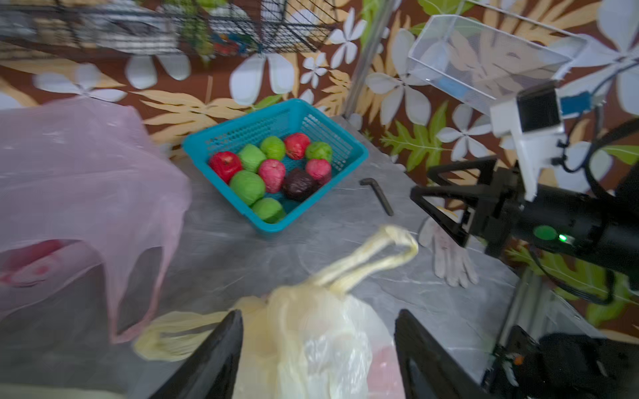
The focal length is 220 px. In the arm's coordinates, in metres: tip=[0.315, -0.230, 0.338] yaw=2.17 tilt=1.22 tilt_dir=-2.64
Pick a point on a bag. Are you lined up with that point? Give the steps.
Bag: at (96, 197)
Where the gripper would land, going straight down: (260, 389)
Gap right in the image ~ -0.279 m
Gap up in the image ~ 0.196 m
Image right, in the arm's axes = (cos(yaw), sin(yaw)) = (cos(2.17), sin(2.17)) = (-0.564, 0.826)
Image up, in the arm's axes = (-sin(yaw), cos(yaw)) = (-0.826, -0.564)
Move = gap right * image right + gap up * image up = -0.279 * (-0.564, 0.826) + 0.196 * (-0.826, -0.564) = (-0.005, -0.341) m
Goal = tip + move = (0.315, -0.230) + (-0.005, -0.341) = (0.310, -0.571) m
Length of the move = sqrt((-0.005)**2 + (-0.341)**2) = 0.341 m
Lined up (within 0.02 m)? 0.341 >= 0.02, so no
